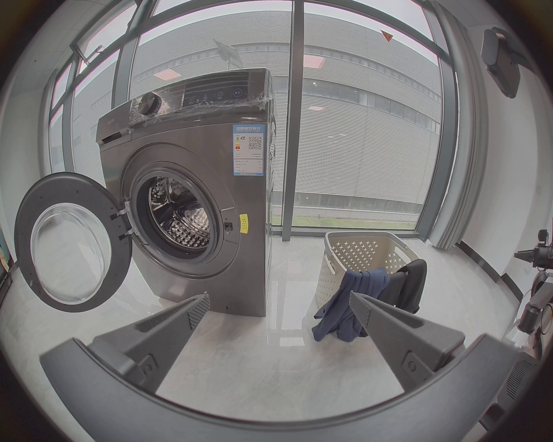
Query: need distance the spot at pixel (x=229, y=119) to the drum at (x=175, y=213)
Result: 61.8 centimeters
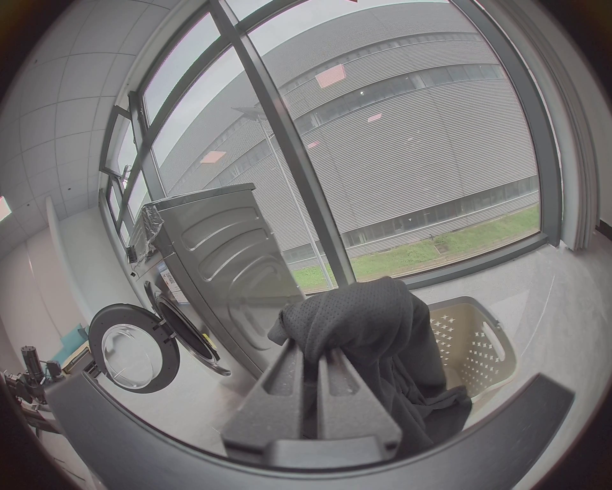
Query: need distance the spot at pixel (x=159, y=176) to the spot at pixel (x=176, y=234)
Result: 176.4 centimeters
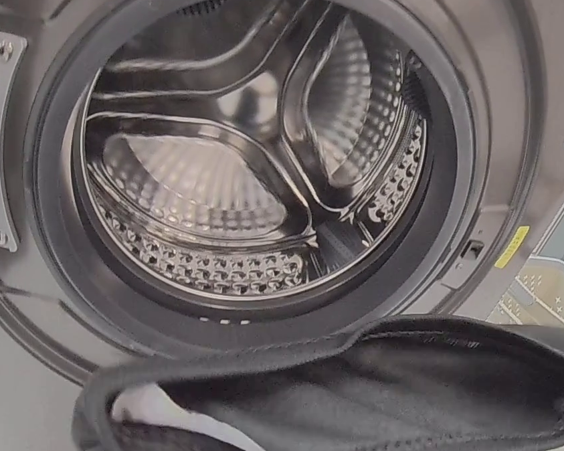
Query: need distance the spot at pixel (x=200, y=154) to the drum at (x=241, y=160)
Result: 5.9 centimeters
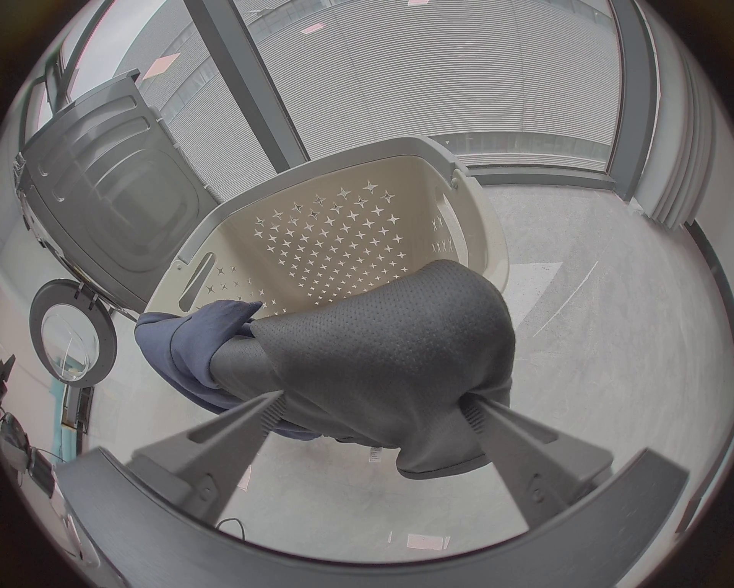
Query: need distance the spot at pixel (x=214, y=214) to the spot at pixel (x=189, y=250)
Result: 7.6 centimeters
